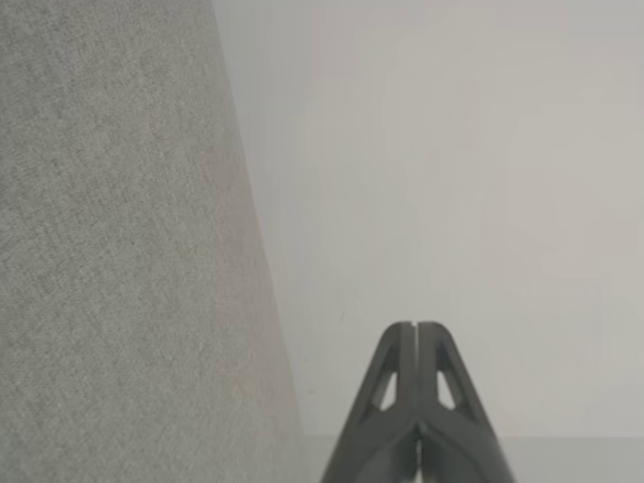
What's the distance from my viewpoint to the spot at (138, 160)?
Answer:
That's 25.7 centimetres.
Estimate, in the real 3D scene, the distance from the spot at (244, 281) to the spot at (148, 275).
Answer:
Best guess: 14.3 centimetres.
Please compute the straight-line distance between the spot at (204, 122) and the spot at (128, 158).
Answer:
About 9.3 centimetres, straight-line.
